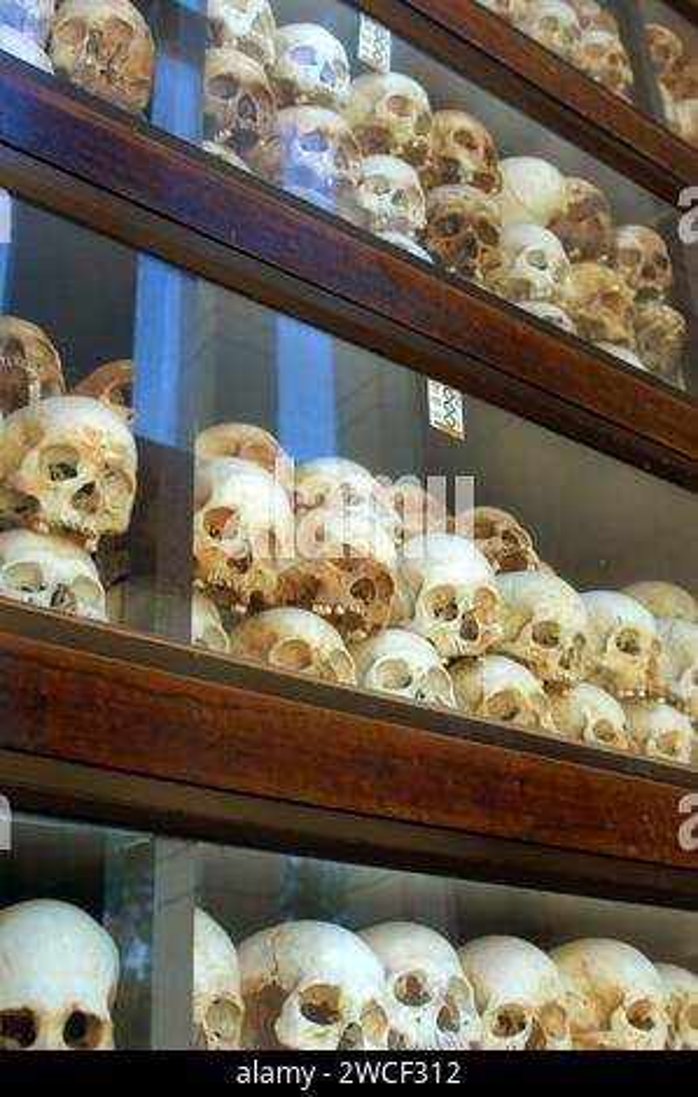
Camera distance of the human skull at (311, 990)? A rough figure will do.
roughly 232 cm
How wide does the human skull at (311, 990) measure? A rough figure will do.
roughly 13 cm
